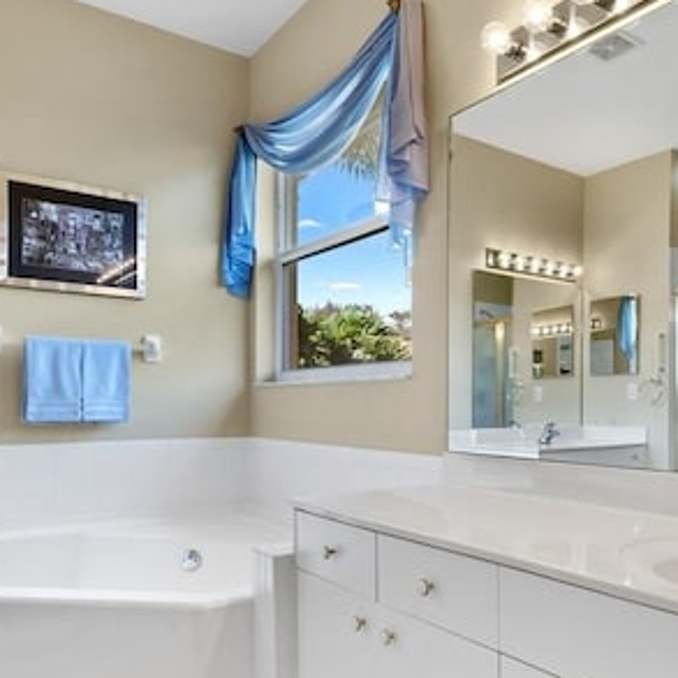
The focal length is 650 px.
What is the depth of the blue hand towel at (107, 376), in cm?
266.1
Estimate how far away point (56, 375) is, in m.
2.55
